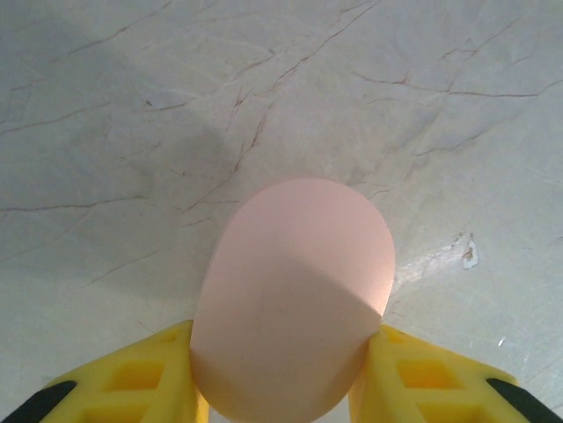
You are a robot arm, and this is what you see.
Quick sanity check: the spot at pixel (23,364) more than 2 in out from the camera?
yes

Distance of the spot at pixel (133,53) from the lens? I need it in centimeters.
9.3 cm

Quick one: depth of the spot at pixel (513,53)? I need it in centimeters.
10.6 cm

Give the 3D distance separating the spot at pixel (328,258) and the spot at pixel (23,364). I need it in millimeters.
97 mm

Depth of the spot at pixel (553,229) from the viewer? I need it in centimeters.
11.6 cm

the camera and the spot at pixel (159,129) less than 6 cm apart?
no

